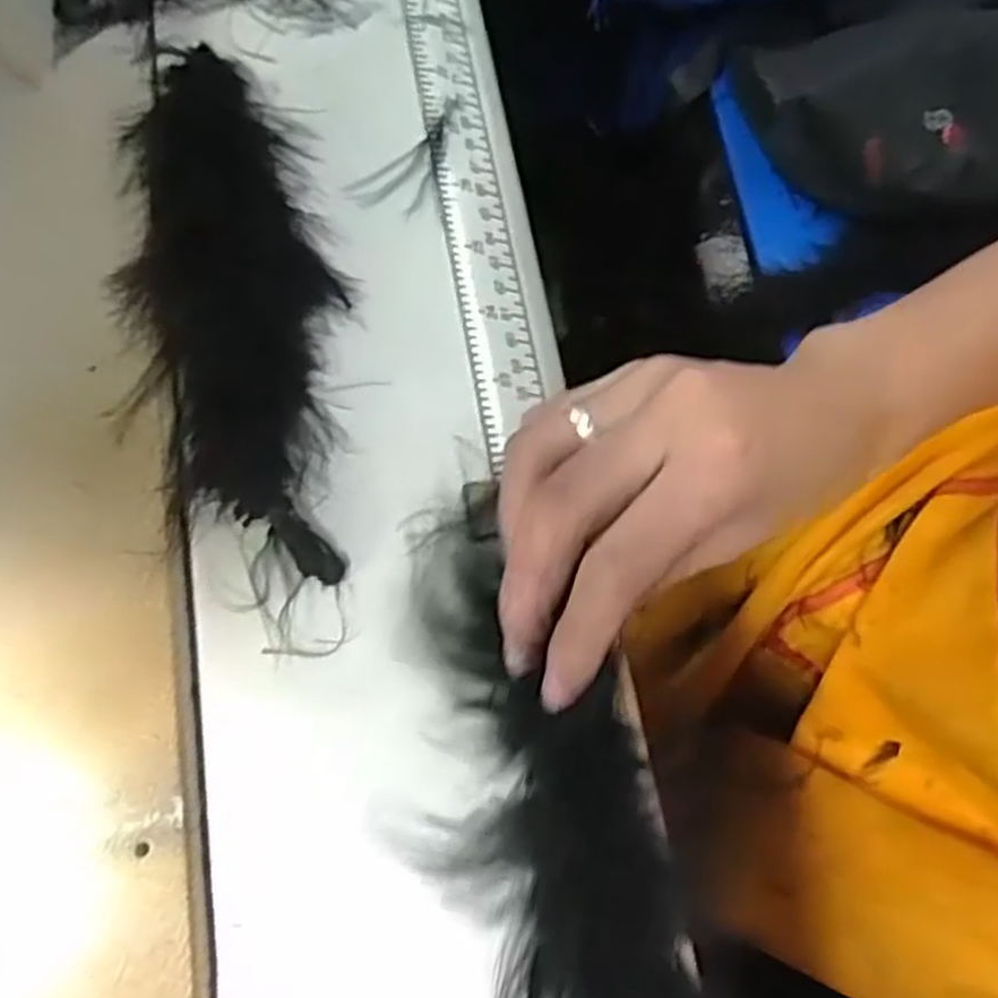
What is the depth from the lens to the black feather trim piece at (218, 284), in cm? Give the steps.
Edges: (176, 51), (334, 588)
Physical size across the line of sight ~ 17.7 cm
Apparent size = sqrt((334 - 176)**2 + (588 - 51)**2) = 560 px
Focal length ~ 850 px
Distance = focal length * physical size / apparent size = 850 * 17.7 / 560 = 26.9 cm
